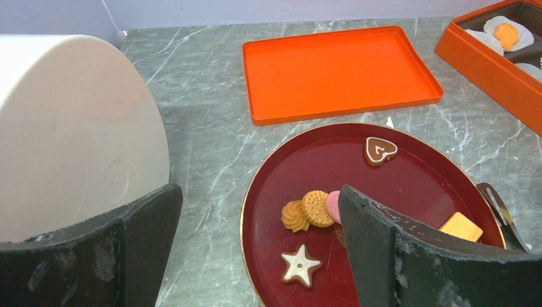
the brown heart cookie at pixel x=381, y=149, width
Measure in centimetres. 4.1 cm
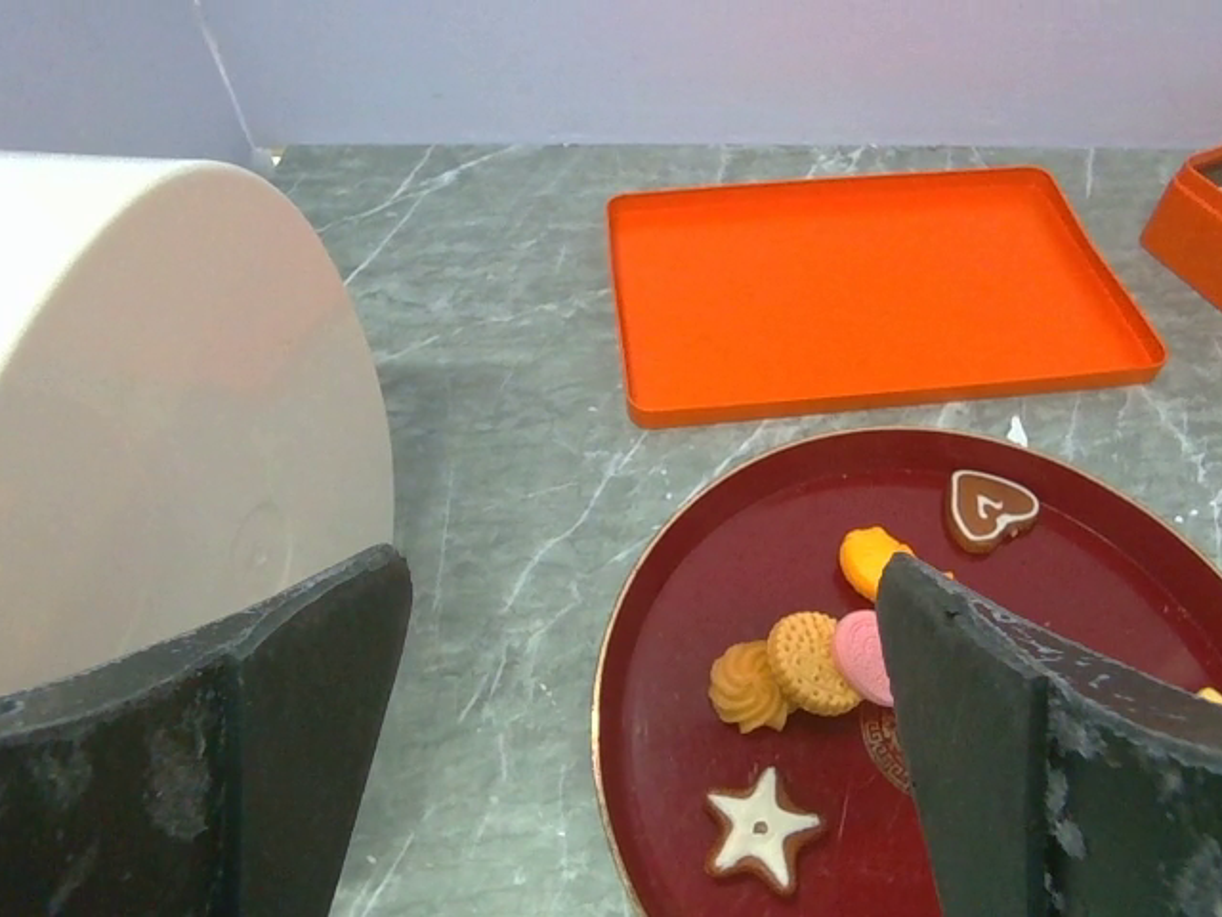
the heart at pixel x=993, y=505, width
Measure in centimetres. 4.0 cm
